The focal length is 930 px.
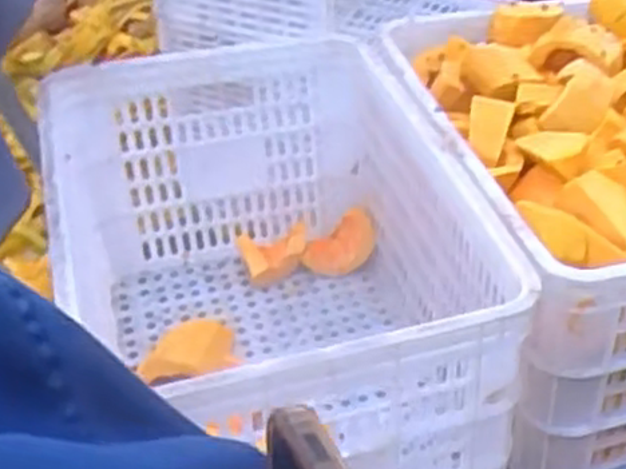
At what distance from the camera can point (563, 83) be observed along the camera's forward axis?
0.924 meters

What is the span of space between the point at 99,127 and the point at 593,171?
544 mm

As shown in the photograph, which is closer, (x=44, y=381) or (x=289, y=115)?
(x=44, y=381)

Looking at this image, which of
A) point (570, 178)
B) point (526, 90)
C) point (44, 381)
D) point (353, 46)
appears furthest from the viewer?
point (353, 46)

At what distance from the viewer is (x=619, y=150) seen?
819 mm

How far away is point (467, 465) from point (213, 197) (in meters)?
0.488

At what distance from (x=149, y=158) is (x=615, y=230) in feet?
1.838

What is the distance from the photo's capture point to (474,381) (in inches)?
29.10

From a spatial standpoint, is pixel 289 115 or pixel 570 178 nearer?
pixel 570 178

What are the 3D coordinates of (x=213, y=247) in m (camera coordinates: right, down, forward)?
(-0.118, 0.017, 1.158)

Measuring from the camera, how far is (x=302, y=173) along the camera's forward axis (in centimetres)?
111.5

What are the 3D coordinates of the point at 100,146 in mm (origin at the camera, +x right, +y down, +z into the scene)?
(-230, -97, 1067)

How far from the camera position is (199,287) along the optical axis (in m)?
1.154

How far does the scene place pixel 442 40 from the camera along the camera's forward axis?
1.013m

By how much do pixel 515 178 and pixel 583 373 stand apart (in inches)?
7.93

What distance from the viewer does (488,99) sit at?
918 mm

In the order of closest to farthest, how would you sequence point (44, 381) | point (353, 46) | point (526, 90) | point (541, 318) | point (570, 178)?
point (44, 381) → point (541, 318) → point (570, 178) → point (526, 90) → point (353, 46)

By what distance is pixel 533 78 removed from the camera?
3.120 feet

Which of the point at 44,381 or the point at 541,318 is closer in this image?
the point at 44,381

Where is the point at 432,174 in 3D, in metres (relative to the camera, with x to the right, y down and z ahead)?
(0.114, -0.057, 0.870)

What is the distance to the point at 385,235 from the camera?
40.88 inches

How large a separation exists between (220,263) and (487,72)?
406 mm

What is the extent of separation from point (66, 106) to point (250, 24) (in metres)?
0.359
